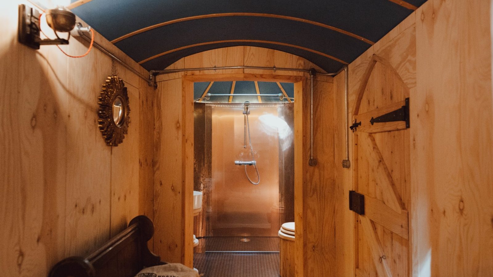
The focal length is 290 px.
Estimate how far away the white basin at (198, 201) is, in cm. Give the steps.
Endpoints: (197, 191), (197, 209)
Physical size ~ 25.5 cm
Apparent size = 209 - 191 = 18 px
Depth = focal length * physical size / apparent size = 290 * 25.5 / 18 = 410.8 cm
